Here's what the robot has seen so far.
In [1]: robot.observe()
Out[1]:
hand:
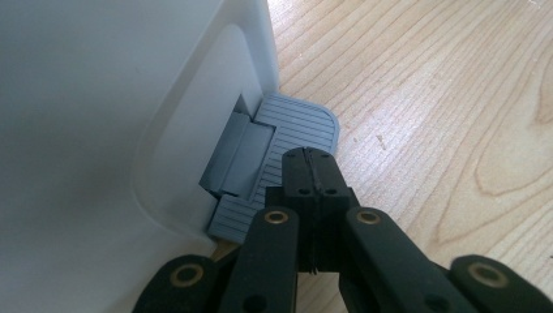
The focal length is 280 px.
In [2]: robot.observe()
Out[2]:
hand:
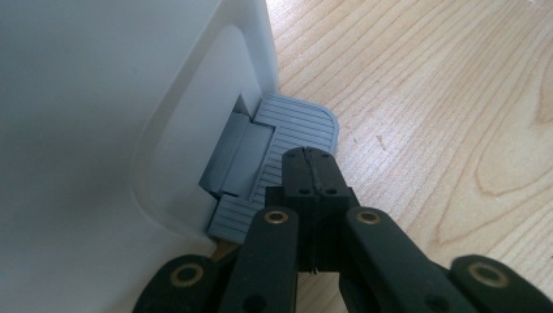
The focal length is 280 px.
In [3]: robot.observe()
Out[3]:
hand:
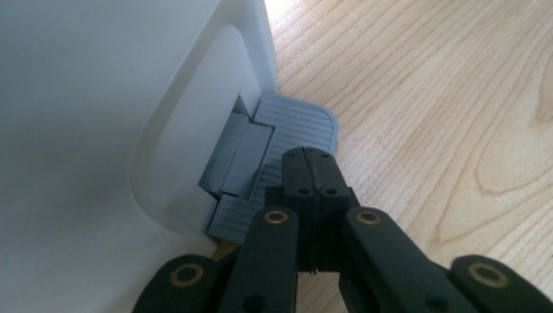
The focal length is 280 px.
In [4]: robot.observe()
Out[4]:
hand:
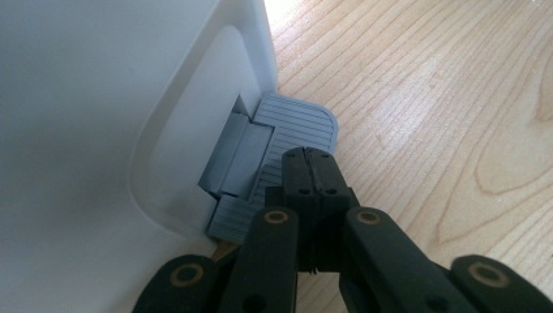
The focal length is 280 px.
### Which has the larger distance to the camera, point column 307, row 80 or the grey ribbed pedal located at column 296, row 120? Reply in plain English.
The farther one is point column 307, row 80.

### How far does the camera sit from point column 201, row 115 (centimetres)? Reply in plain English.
The camera is 7.4 cm from point column 201, row 115.

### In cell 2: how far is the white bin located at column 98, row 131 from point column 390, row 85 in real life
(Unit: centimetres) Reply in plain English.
Straight line: 12.9 cm.

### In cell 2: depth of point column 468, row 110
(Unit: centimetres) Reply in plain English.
I'd estimate 12.8 cm.

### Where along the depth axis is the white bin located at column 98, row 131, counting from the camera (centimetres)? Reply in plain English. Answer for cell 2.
5.4 cm or so.

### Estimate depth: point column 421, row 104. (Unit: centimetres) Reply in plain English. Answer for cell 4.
13.3 cm from the camera.

